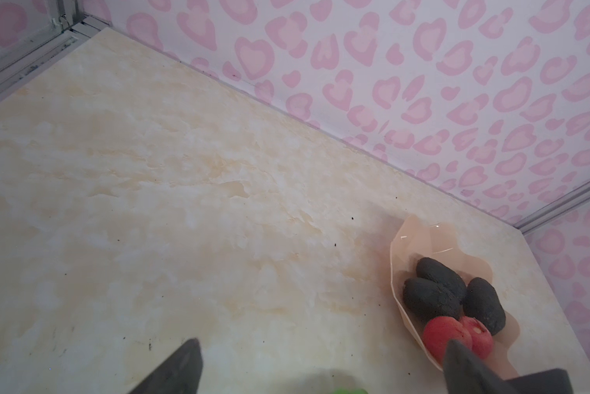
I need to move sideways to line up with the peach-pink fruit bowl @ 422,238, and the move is 0.183 m to the right.
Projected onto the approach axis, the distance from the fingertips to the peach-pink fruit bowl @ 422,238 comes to 0.328 m.
